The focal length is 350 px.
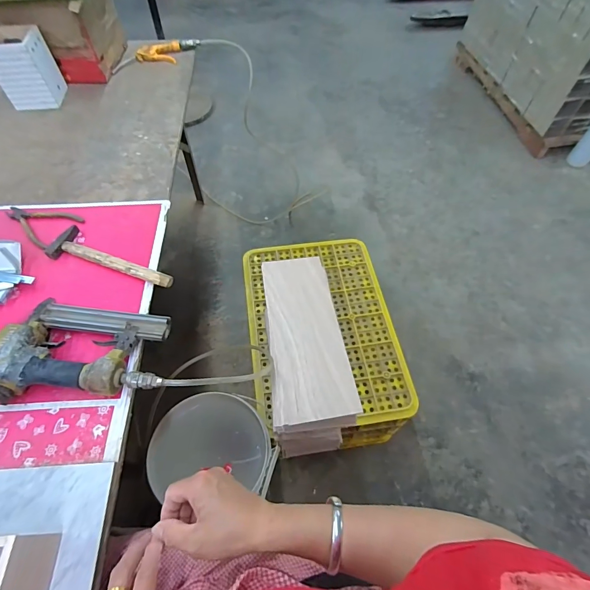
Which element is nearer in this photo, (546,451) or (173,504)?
(173,504)

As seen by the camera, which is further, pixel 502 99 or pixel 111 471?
pixel 502 99

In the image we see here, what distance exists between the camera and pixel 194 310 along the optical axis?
1.378 meters

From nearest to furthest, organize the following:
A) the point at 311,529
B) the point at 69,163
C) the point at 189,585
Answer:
the point at 311,529, the point at 189,585, the point at 69,163

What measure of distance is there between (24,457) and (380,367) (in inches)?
29.98

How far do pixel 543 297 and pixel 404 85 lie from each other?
1.632m

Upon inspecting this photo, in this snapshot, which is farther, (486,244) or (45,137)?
(486,244)

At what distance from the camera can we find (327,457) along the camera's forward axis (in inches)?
43.04

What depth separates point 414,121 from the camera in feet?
7.161

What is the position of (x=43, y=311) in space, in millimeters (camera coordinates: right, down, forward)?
(-398, 26, 561)

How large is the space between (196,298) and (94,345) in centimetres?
85.4

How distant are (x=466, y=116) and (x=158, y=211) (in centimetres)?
216.8

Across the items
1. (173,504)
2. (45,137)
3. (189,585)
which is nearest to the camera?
(173,504)

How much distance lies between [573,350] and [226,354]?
1.280 metres

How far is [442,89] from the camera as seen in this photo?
2.270 m

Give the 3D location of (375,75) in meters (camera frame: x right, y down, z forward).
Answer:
(0.542, -1.479, 2.387)

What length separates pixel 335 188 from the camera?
5.778ft

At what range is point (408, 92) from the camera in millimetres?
2260

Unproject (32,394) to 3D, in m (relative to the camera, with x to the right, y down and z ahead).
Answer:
(-0.389, 0.147, 0.525)

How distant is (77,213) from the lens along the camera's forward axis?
0.718 m

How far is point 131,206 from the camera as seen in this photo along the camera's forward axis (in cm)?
73.9

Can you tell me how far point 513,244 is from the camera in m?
1.596

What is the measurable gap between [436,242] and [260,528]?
1503mm
